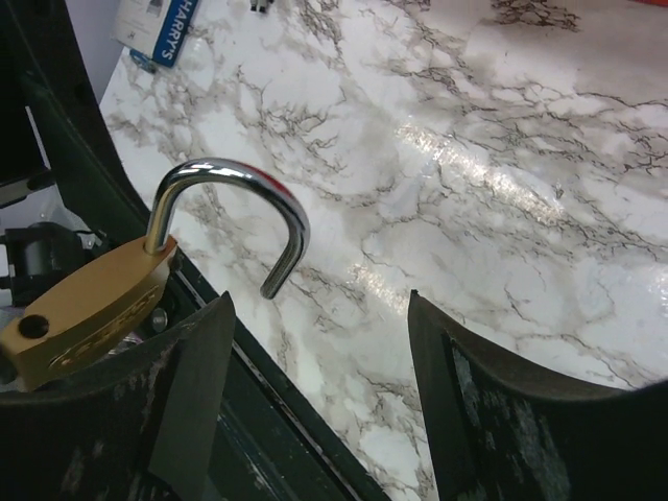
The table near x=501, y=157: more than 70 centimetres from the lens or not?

no

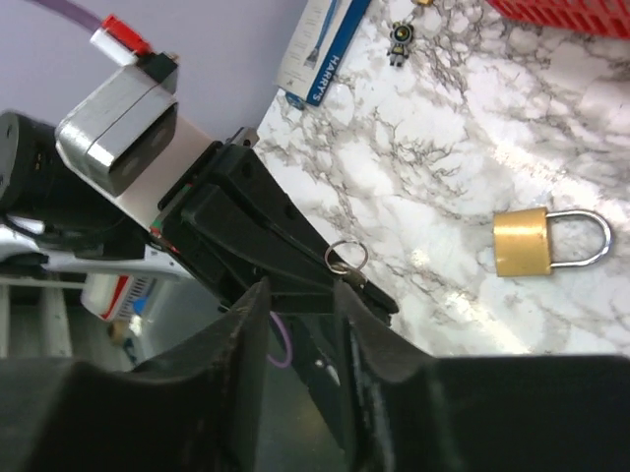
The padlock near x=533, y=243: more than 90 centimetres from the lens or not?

no

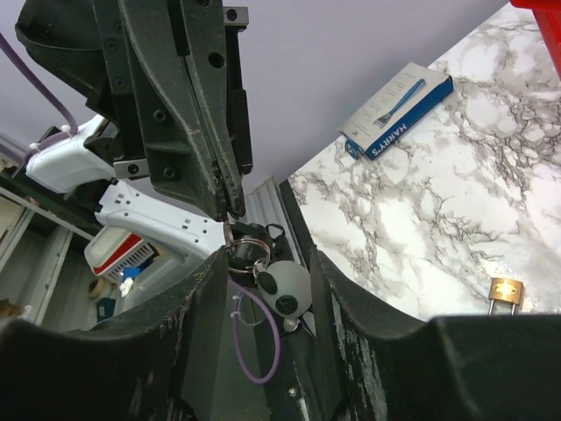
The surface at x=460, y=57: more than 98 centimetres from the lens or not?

no

